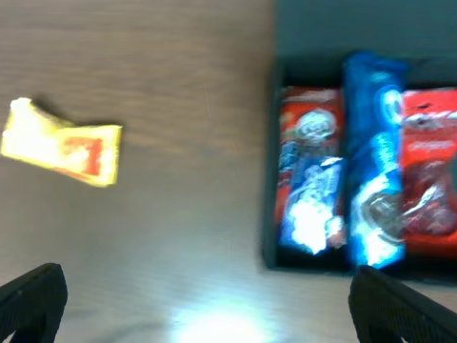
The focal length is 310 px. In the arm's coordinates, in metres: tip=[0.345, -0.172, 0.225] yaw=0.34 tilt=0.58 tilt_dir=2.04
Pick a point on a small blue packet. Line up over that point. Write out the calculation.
Small blue packet: pixel (313, 224)
Going straight down, the gripper lands at: (222, 230)
Gap right in the picture ≈ 0.077 m
Gap up in the picture ≈ 0.011 m
Picture right, in the arm's axes = (cos(yaw), sin(yaw)) = (cos(0.34), sin(0.34)) = (0.943, 0.333)
Picture up, in the arm's axes = (-sin(yaw), cos(yaw)) = (-0.333, 0.943)
Move = gap right × picture right + gap up × picture up = 0.077 × (0.943, 0.333) + 0.011 × (-0.333, 0.943) = (0.069, 0.036) m
Target = tip + move = (0.345, -0.172) + (0.069, 0.036) = (0.414, -0.136) m
Length of the move = √(0.069² + 0.036²) = 0.078 m
Lined up before the move (within 0.02 m)? 0.078 ≥ 0.02, so no
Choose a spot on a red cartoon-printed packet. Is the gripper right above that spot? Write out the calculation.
Red cartoon-printed packet: pixel (447, 112)
Going straight down, the gripper lands at: (222, 230)
Gap right in the picture ≈ 0.200 m
Gap up in the picture ≈ 0.109 m
Picture right, in the arm's axes = (cos(yaw), sin(yaw)) = (cos(0.34), sin(0.34)) = (0.943, 0.333)
Picture up, in the arm's axes = (-sin(yaw), cos(yaw)) = (-0.333, 0.943)
Move = gap right × picture right + gap up × picture up = 0.200 × (0.943, 0.333) + 0.109 × (-0.333, 0.943) = (0.152, 0.169) m
Target = tip + move = (0.345, -0.172) + (0.152, 0.169) = (0.497, -0.003) m
Length of the move = √(0.152² + 0.169²) = 0.227 m
Lined up (within 0.02 m)? 0.227 ≥ 0.02, so no
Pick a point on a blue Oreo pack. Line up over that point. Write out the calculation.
Blue Oreo pack: pixel (372, 72)
Going straight down, the gripper lands at: (222, 230)
Gap right in the picture ≈ 0.124 m
Gap up in the picture ≈ 0.133 m
Picture right, in the arm's axes = (cos(yaw), sin(yaw)) = (cos(0.34), sin(0.34)) = (0.943, 0.333)
Picture up, in the arm's axes = (-sin(yaw), cos(yaw)) = (-0.333, 0.943)
Move = gap right × picture right + gap up × picture up = 0.124 × (0.943, 0.333) + 0.133 × (-0.333, 0.943) = (0.073, 0.167) m
Target = tip + move = (0.345, -0.172) + (0.073, 0.167) = (0.418, -0.005) m
Length of the move = √(0.073² + 0.167²) = 0.182 m
Lined up before the move (within 0.02 m)? 0.182 ≥ 0.02, so no
